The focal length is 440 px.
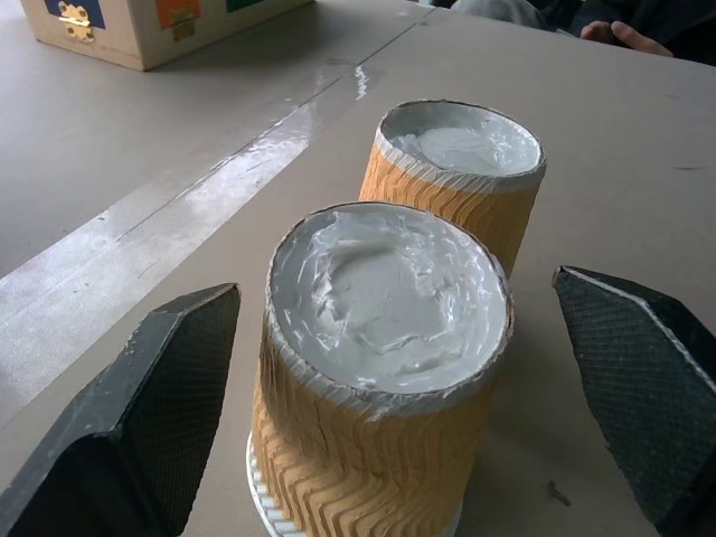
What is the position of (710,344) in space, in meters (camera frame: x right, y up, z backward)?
(0.052, -0.011, -0.064)

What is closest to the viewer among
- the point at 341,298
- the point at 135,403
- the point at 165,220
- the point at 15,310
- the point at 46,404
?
the point at 135,403

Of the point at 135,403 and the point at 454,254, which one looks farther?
the point at 454,254

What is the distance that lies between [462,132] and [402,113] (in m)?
0.021

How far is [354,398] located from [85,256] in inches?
7.27

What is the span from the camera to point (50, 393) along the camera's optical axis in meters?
0.155

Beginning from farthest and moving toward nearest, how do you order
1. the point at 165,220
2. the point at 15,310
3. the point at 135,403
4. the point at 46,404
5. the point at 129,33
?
the point at 129,33 > the point at 165,220 > the point at 15,310 > the point at 46,404 > the point at 135,403

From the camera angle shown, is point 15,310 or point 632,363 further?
point 15,310

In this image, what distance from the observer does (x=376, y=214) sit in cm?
10.1

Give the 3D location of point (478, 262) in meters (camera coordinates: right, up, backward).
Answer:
(0.025, 0.002, -0.092)

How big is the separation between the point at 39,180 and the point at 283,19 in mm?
342

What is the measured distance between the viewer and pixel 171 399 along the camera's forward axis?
69mm

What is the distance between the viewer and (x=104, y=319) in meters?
0.180

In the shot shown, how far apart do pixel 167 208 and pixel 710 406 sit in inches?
9.44

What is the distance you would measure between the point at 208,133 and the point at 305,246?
0.243m

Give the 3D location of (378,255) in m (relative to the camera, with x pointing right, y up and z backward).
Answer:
(0.004, 0.004, -0.094)

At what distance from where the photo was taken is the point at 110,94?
32.8cm

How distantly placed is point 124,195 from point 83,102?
13.1 centimetres

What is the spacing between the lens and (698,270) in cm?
23.1

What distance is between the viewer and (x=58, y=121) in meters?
0.296

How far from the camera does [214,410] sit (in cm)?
8.8

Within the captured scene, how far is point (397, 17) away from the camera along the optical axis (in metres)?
0.532

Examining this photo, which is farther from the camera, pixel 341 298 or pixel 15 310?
pixel 15 310
